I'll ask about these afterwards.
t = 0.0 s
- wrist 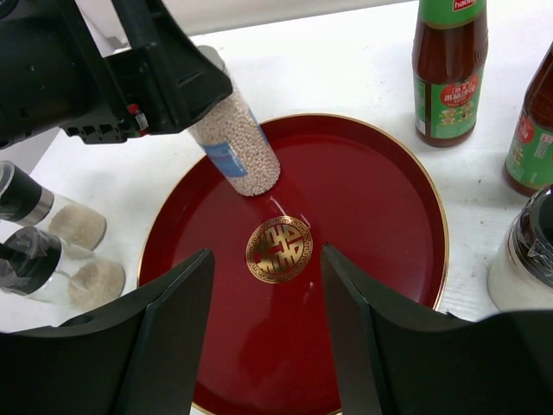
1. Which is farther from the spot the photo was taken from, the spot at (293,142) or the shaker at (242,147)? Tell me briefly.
The spot at (293,142) is the more distant one.
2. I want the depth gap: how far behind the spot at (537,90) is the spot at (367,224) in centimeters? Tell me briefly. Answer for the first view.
10.7 cm behind.
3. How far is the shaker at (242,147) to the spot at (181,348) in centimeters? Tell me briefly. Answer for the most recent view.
They're about 23.3 cm apart.
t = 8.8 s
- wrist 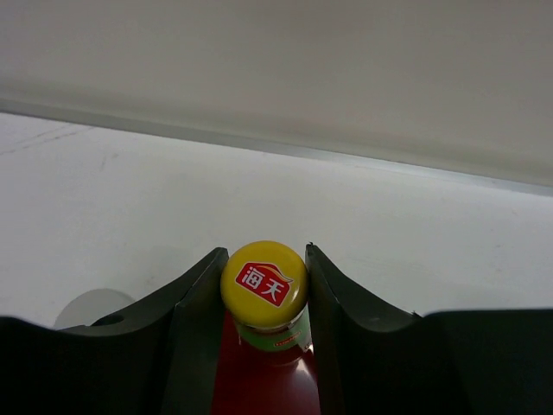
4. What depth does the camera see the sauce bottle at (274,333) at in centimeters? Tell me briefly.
Maybe 11.8 cm.
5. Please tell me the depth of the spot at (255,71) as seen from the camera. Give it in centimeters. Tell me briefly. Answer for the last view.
Estimated at 40.8 cm.
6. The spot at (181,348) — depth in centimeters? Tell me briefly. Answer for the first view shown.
Depth: 10.2 cm.
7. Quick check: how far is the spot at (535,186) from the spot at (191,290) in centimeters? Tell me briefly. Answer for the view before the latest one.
Just about 27.2 cm.
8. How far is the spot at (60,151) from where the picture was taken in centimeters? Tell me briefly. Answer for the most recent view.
Roughly 49.0 cm.
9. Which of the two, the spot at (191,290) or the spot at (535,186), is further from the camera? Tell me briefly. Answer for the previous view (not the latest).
I think the spot at (535,186).
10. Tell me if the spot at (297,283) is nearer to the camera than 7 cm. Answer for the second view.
No
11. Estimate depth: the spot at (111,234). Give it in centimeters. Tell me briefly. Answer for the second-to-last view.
That's 44.0 cm.
